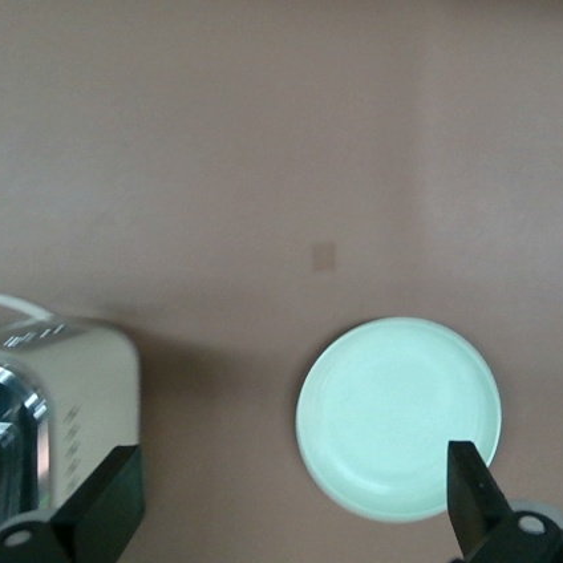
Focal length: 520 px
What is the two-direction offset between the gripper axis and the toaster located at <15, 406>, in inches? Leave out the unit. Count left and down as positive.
7.9, 2.0
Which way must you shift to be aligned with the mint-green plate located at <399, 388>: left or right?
right
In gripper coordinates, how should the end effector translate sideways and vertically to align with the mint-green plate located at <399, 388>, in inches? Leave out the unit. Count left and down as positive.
-3.1, 3.8
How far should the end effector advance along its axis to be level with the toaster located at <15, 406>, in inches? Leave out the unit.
6.8
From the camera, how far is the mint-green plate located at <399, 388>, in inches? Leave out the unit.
20.4
